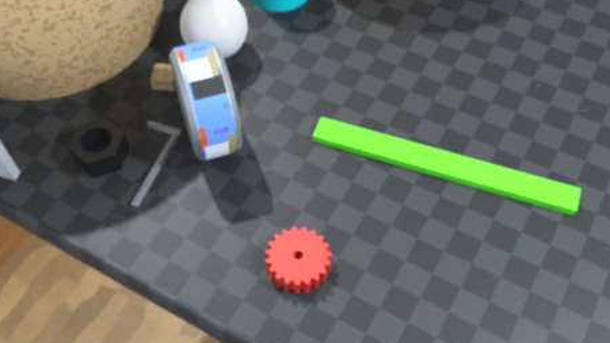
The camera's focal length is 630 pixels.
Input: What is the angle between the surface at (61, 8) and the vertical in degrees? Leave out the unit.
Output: 5
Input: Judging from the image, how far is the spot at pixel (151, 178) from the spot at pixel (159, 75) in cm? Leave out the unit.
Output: 10.1
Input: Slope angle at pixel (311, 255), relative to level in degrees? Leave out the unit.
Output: 1
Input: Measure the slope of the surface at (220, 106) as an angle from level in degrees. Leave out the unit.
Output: 50
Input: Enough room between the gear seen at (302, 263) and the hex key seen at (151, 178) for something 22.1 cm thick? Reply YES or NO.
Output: NO
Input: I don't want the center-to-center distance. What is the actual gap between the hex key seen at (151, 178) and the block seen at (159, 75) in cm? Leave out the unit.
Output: 3.6
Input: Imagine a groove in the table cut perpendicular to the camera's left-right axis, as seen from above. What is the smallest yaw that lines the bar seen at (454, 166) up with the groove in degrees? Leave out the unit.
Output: 72
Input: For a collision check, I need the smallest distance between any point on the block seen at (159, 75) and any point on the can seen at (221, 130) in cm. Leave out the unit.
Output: 2.4
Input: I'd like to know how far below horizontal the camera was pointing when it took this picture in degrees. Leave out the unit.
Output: 55
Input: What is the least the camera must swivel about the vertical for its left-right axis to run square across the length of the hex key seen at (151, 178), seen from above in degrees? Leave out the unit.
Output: 19
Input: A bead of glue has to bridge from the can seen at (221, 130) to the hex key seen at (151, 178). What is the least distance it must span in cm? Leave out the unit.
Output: 0.5
